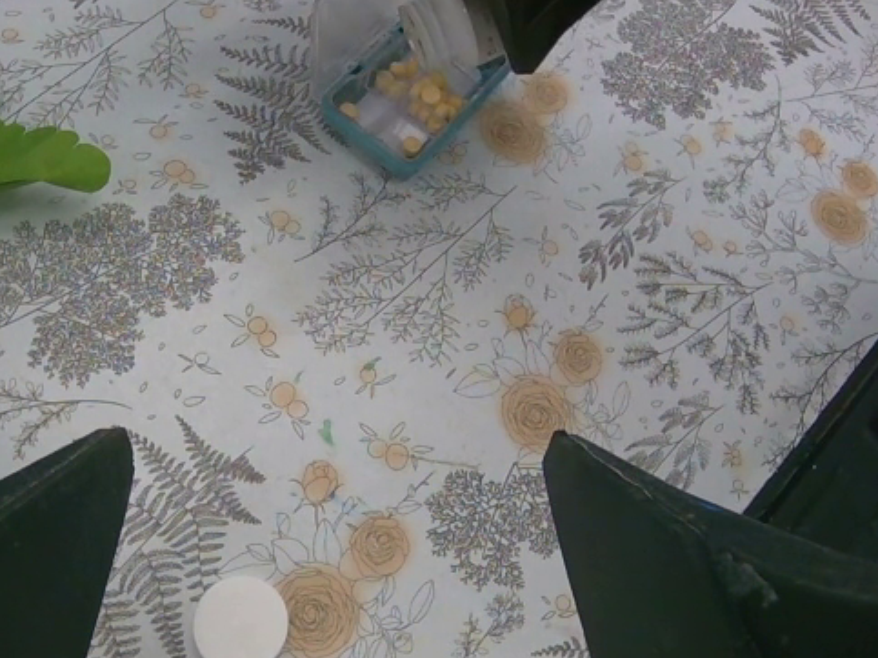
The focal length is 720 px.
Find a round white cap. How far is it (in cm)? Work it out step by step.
Position in the image: (240, 618)
Opposite edges: (195, 625), (286, 625)
Apparent size = 286 - 195 = 91 px
True size ~ 3.8 cm
Distance = focal length * true size / apparent size = 720 * 3.8 / 91 = 30.1 cm
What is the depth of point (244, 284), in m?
0.352
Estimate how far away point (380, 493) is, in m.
0.329
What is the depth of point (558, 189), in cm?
41.0
